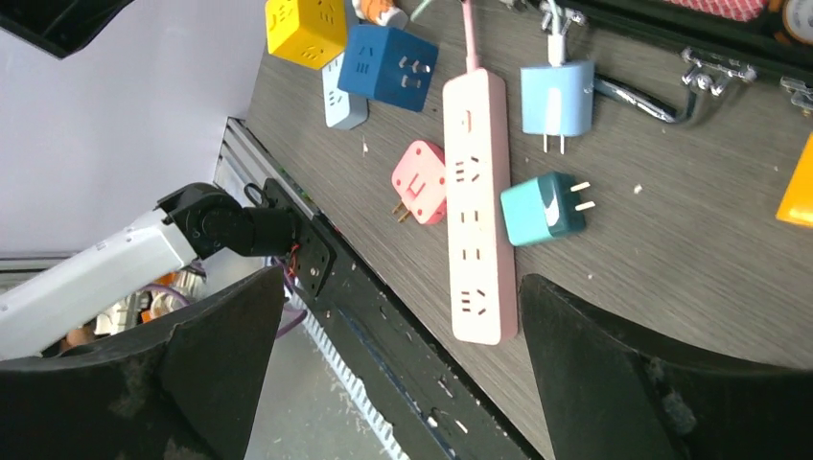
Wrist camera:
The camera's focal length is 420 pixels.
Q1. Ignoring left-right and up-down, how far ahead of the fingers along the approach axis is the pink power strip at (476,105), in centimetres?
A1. Around 18.5 centimetres.

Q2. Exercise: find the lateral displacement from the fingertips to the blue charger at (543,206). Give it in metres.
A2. 0.090 metres to the right.

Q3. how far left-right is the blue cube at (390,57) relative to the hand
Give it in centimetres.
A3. 1.3 centimetres to the left.

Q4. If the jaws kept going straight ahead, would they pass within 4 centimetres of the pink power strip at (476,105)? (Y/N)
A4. N.

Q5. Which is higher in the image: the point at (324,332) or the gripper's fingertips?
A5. The gripper's fingertips.

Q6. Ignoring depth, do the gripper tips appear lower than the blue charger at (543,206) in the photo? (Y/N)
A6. Y.

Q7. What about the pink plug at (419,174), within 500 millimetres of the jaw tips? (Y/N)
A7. Y.

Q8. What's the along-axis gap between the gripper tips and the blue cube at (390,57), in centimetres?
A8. Around 24.6 centimetres.

